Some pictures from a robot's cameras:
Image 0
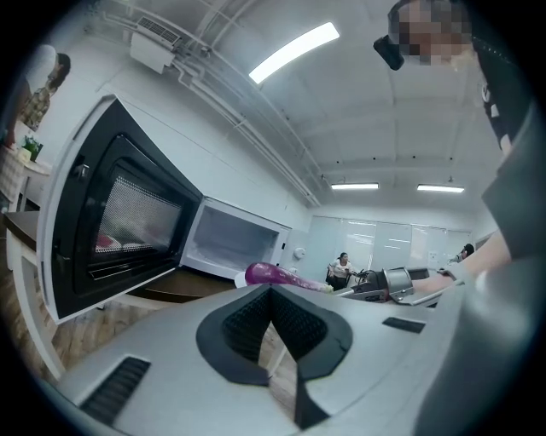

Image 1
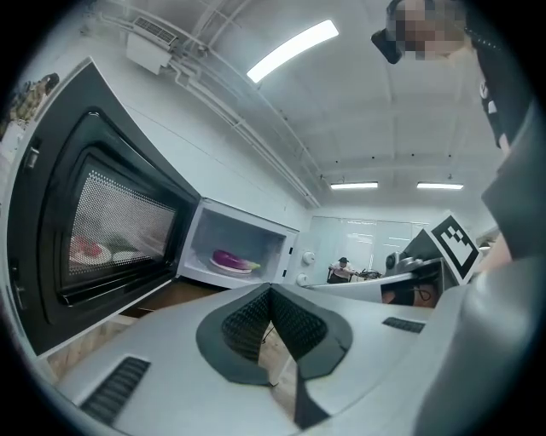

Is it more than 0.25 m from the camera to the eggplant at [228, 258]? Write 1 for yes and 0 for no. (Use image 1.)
1
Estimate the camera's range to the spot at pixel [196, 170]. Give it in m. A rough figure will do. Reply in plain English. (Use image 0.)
Looks like 2.0 m.
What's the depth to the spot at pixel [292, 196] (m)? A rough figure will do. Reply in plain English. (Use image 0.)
I'd estimate 3.9 m.
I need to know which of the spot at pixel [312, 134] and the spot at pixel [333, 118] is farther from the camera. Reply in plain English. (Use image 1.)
The spot at pixel [312, 134] is further.
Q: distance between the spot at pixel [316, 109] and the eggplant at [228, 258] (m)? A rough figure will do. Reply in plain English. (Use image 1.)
Just about 3.2 m.
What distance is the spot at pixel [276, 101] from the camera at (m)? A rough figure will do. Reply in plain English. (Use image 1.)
Estimated at 2.2 m.
